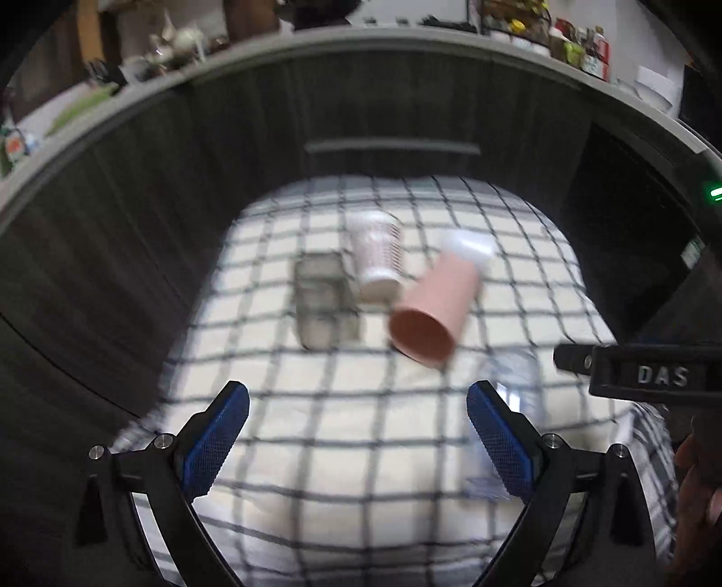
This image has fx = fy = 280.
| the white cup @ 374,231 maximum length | 11.3cm. |
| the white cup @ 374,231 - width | 5.5cm. |
